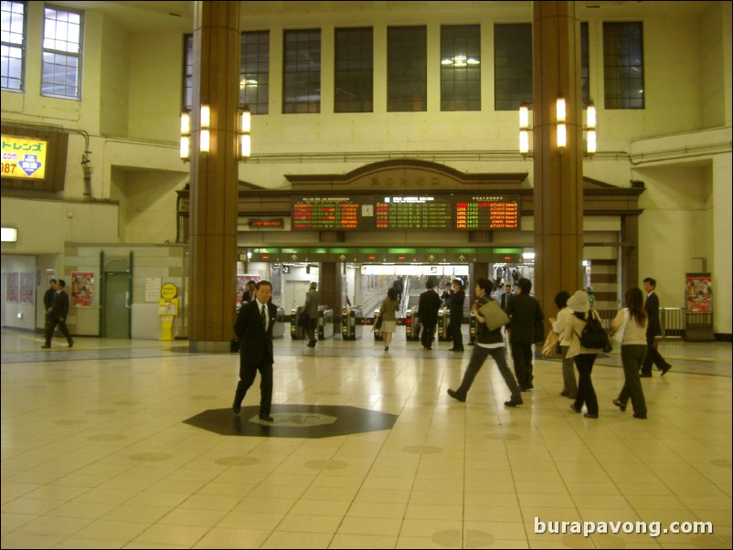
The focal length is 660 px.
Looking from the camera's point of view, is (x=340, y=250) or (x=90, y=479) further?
(x=340, y=250)

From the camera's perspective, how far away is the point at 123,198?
21.5 metres

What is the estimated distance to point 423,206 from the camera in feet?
64.5

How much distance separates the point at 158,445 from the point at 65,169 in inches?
611

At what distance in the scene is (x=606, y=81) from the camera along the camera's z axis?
21.0 metres

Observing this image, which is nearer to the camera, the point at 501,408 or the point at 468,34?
the point at 501,408

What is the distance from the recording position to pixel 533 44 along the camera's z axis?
13273 mm

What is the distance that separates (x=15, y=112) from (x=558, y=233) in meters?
10.8

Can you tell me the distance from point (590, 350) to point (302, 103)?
1631 centimetres

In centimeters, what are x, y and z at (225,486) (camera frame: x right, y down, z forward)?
(-109, 163, 509)

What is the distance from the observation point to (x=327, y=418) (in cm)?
768

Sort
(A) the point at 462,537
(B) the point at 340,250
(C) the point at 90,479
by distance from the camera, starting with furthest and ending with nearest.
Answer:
(B) the point at 340,250
(C) the point at 90,479
(A) the point at 462,537

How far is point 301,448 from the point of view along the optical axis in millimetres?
6324

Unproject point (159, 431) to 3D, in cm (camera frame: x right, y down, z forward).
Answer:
(-218, 165, 695)

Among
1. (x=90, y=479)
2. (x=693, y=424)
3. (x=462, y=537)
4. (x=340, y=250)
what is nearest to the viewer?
(x=462, y=537)

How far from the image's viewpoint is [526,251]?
1845cm

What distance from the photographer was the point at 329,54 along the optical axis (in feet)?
70.7

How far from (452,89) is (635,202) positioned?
6682 millimetres

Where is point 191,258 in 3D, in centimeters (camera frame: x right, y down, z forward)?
(-380, -37, 1436)

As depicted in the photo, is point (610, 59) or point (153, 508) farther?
point (610, 59)

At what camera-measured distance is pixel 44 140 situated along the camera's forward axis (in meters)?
18.6

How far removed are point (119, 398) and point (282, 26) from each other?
1632cm

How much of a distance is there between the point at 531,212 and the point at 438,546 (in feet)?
54.8
